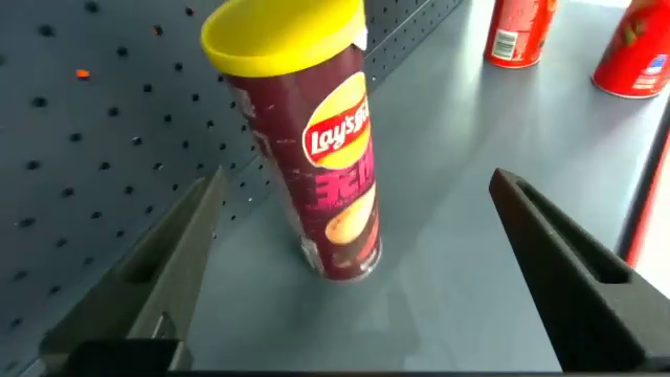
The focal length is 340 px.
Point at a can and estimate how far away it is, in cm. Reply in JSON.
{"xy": [521, 17], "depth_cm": 36.9}
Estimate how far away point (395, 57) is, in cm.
47.0
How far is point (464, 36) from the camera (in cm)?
49.6
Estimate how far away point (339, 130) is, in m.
0.162
